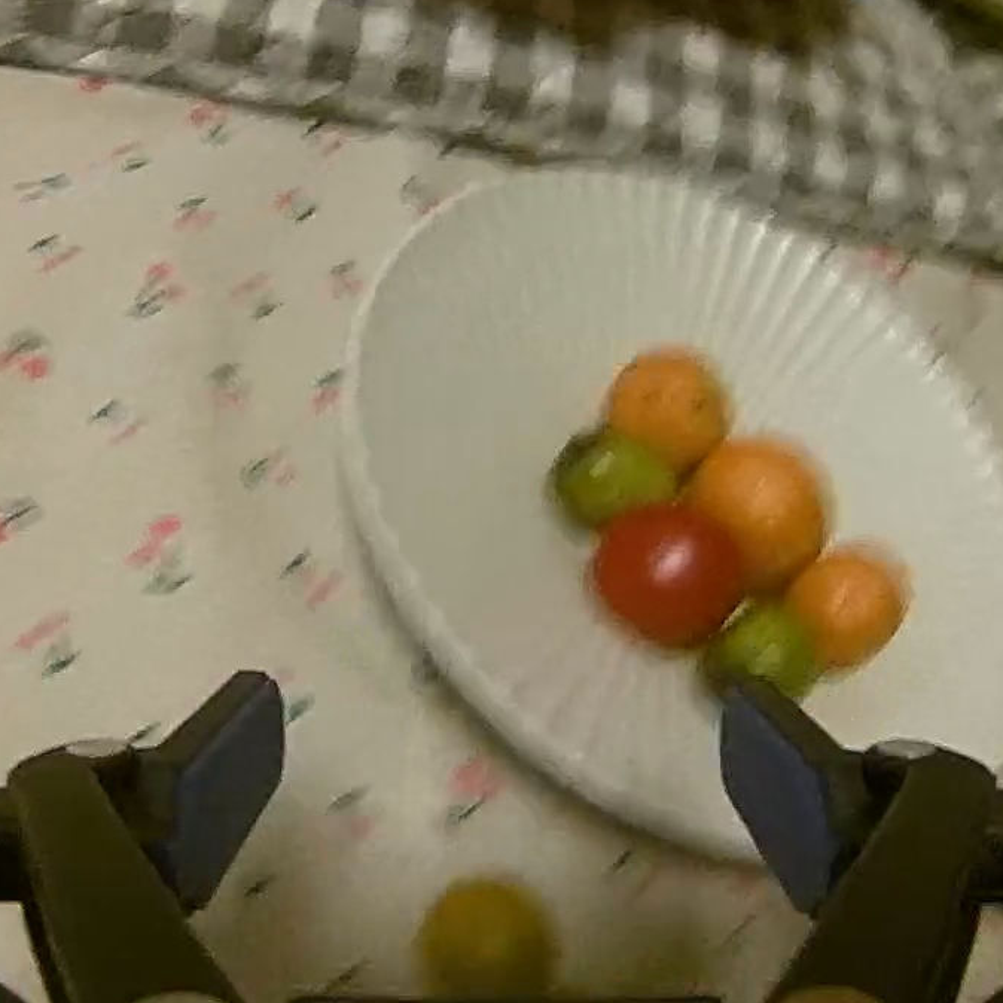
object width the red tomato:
1.4 inches.
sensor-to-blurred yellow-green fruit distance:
8.2 inches.
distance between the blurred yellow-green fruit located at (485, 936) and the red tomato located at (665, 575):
3.8 inches.
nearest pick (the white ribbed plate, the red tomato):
The red tomato.
